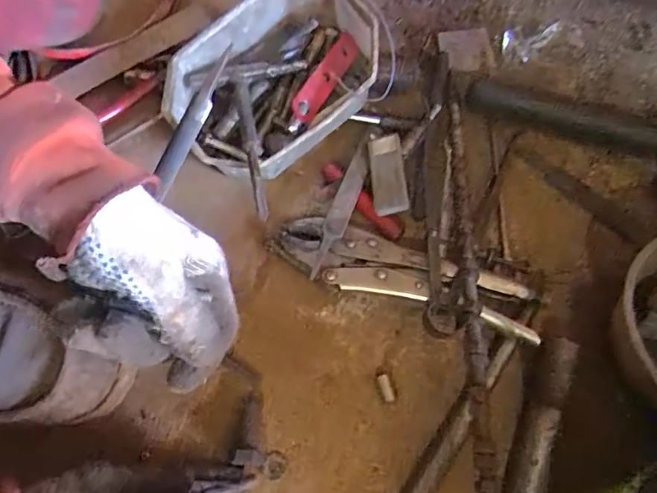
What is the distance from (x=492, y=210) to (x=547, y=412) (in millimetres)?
162

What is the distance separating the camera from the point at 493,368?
0.368 metres

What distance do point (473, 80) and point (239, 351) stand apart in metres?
0.332

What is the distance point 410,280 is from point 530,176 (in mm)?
146

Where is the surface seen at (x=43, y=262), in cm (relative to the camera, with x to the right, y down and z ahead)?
(-17.2, 1.0, 30.8)

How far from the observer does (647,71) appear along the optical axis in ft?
1.527

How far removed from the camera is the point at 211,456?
0.373 metres

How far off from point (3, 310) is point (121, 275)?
137 mm

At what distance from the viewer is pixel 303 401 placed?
38.9 cm

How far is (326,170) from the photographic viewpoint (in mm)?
454

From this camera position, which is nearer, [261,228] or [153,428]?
[153,428]

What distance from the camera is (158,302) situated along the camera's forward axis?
0.978 ft

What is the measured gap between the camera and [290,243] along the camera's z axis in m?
0.421

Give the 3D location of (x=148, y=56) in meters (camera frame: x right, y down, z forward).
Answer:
(-0.167, -0.177, 0.475)

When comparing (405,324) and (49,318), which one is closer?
(49,318)

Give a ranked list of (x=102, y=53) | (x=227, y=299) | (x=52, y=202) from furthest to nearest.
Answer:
(x=102, y=53) > (x=227, y=299) > (x=52, y=202)

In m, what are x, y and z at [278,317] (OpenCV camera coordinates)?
(-0.040, 0.058, 0.415)

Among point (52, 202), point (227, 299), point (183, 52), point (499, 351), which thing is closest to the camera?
point (52, 202)

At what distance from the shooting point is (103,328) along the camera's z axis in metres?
0.299

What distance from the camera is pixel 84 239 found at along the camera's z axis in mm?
290

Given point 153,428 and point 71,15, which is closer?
point 153,428

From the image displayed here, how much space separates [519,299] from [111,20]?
0.448m

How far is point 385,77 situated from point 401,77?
1.5 centimetres
